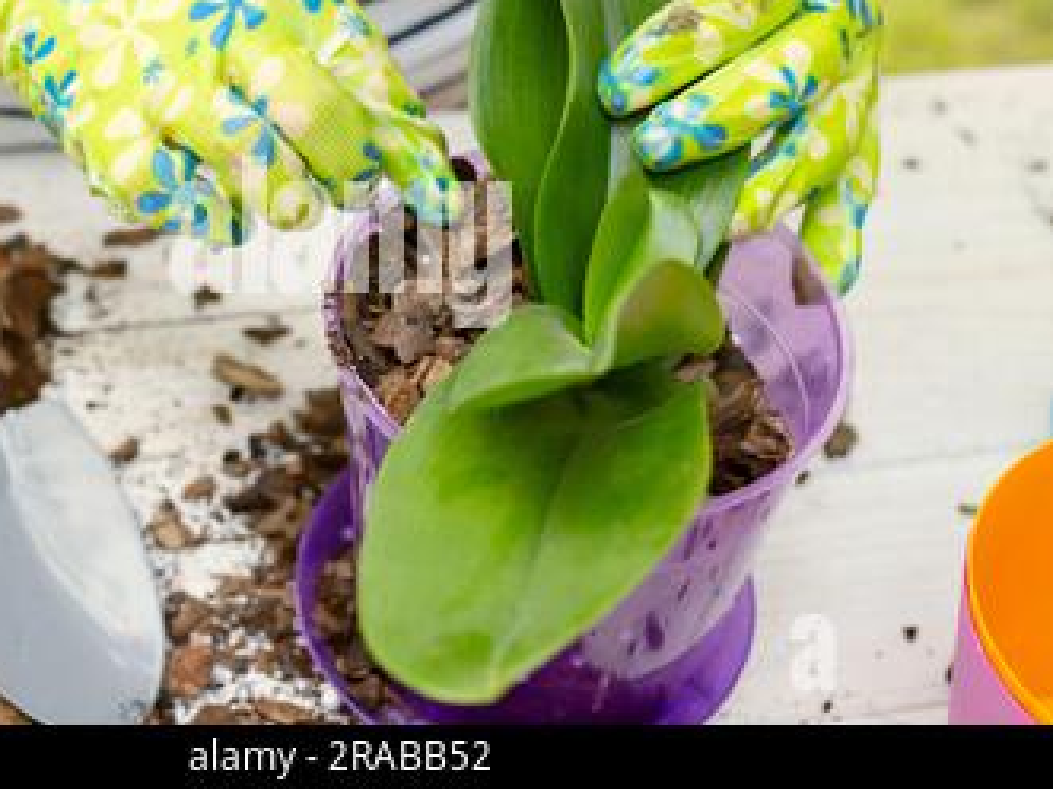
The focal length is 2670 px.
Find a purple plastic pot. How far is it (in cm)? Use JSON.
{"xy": [704, 567], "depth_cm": 84.3}
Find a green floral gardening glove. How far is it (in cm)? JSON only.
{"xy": [170, 55], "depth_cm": 87.9}
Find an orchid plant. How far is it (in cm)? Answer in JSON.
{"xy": [583, 329], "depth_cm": 79.0}
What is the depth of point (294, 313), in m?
1.03
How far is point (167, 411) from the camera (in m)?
1.00
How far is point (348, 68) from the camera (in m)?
0.88
